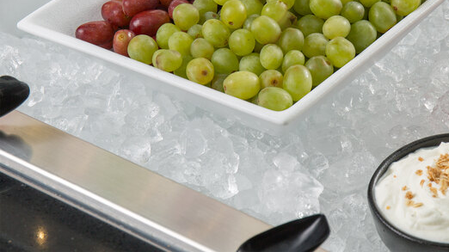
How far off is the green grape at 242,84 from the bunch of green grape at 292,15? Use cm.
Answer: Roughly 9.0 cm in a straight line.
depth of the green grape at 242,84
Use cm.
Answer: Approximately 82.5 cm.
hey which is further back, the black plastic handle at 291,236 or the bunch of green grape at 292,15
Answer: I think the bunch of green grape.
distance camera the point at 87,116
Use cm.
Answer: Approximately 88.4 cm.
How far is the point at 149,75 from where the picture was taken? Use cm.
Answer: 84.0 cm.
